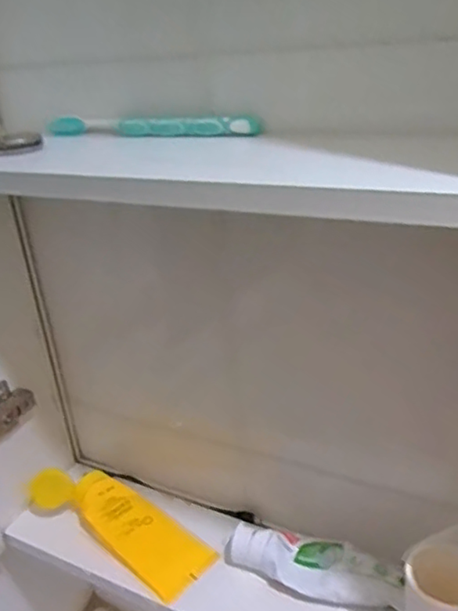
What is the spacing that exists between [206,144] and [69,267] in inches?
10.87

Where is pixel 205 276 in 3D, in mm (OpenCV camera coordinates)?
(-28, -35, 711)

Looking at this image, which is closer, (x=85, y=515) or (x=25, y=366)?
(x=85, y=515)

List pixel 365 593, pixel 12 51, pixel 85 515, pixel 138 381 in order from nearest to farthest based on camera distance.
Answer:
1. pixel 365 593
2. pixel 12 51
3. pixel 85 515
4. pixel 138 381

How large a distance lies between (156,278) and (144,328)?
6.1 cm

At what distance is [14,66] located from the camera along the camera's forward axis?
537 mm

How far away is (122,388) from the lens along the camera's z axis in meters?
0.717

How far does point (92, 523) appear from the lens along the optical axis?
0.583 meters

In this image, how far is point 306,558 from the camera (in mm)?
510

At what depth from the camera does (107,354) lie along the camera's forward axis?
703 mm

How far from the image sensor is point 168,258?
694 millimetres

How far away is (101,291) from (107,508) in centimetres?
23.0

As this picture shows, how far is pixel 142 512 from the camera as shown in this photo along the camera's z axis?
0.584 metres

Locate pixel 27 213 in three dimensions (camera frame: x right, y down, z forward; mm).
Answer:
(-193, -88, 575)

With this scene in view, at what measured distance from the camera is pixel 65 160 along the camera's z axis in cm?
44.4

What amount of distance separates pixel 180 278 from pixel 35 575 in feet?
1.247

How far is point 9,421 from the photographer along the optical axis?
1.906ft

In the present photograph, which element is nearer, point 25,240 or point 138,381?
point 25,240

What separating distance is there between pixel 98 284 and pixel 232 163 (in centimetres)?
29.4

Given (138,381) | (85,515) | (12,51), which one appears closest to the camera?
(12,51)

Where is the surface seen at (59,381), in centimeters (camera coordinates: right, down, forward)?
(-19.0, 8.4, 68.3)

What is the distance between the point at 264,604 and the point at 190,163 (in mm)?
361

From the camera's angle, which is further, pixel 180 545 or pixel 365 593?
pixel 180 545
